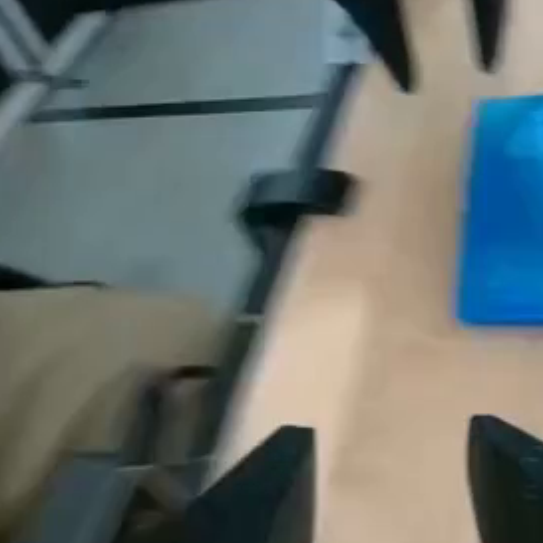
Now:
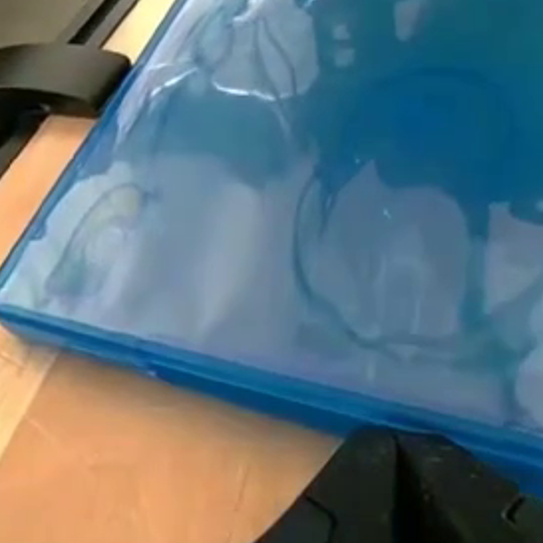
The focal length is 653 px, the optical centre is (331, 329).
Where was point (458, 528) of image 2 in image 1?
on the gripper
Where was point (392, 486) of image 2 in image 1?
on the gripper
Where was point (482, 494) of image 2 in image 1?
on the gripper
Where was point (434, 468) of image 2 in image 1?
on the gripper
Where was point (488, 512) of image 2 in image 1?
on the gripper
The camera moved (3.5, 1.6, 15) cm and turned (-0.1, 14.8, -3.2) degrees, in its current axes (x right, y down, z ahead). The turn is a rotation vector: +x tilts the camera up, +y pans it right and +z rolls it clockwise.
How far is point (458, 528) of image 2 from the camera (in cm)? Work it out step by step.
Same point in image 1: it moves with the camera, so can't triangulate
Depth by eye ≈ 7.0 cm
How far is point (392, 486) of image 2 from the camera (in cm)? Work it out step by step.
Same point in image 1: it moves with the camera, so can't triangulate
Depth by eye ≈ 8.1 cm
